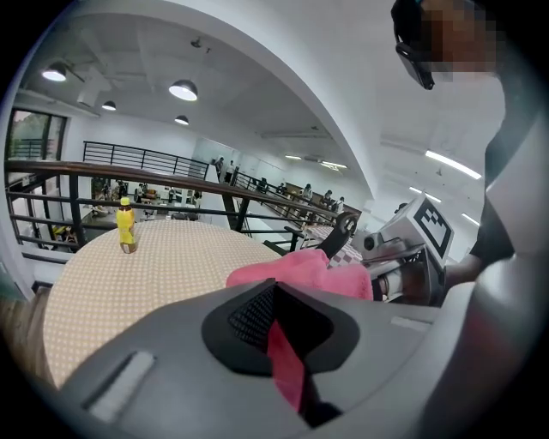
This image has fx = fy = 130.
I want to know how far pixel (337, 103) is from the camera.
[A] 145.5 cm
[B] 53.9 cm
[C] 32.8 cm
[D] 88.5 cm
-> A
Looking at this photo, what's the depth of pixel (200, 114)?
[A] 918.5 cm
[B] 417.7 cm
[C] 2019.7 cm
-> B
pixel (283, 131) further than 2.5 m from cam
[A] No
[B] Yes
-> B
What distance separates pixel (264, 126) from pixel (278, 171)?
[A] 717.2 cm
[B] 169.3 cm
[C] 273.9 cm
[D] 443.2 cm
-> C
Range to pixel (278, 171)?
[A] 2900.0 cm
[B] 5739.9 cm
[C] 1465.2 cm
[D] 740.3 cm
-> D
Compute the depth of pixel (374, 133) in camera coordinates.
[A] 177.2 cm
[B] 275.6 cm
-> B
